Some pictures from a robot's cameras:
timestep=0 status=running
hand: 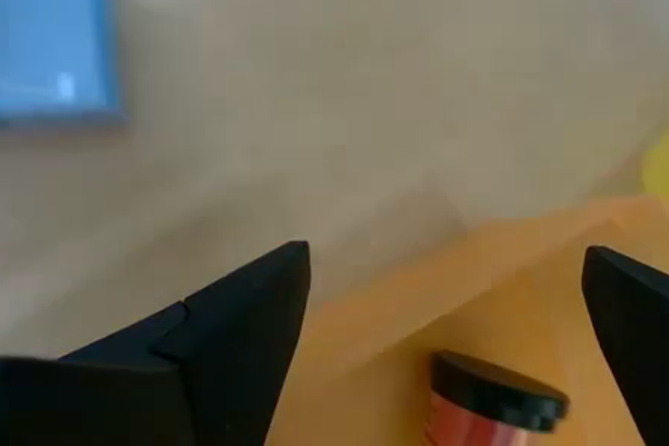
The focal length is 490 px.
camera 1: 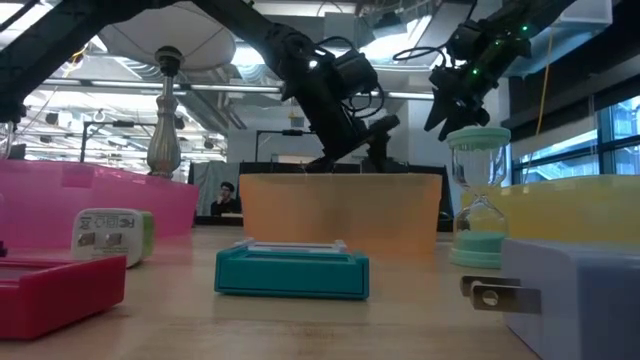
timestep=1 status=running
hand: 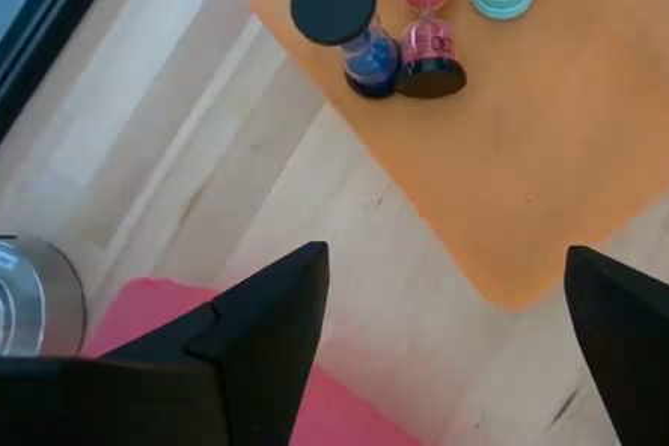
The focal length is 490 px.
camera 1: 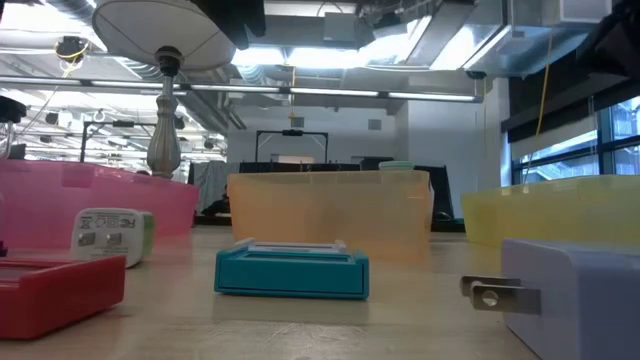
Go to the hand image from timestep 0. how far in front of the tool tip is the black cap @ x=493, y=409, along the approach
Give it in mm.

11

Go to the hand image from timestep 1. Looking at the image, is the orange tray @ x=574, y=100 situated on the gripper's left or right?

right

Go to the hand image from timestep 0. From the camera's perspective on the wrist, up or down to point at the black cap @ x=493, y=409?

down

